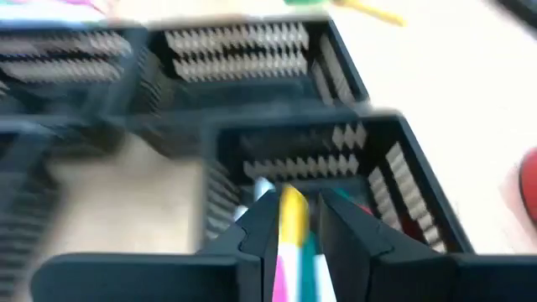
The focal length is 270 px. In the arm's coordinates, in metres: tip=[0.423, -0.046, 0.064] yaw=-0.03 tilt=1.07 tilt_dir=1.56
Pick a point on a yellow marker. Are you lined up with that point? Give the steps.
Yellow marker: pixel (292, 205)
Going straight down, the gripper lands at: (292, 246)
Gap right in the image ≈ 0.001 m
Gap up in the image ≈ 0.024 m
Image right, in the arm's axes = (cos(yaw), sin(yaw)) = (cos(-0.03), sin(-0.03)) = (1.000, -0.030)
Image up, in the arm's axes = (-sin(yaw), cos(yaw)) = (0.030, 1.000)
Move = gap right × image right + gap up × image up = 0.001 × (1.000, -0.030) + 0.024 × (0.030, 1.000) = (0.002, 0.024) m
Target = tip + move = (0.423, -0.046) + (0.002, 0.024) = (0.425, -0.022) m
Distance to move = √(0.002² + 0.024²) = 0.024 m
Lined up (within 0.02 m)? 0.024 ≥ 0.02, so no
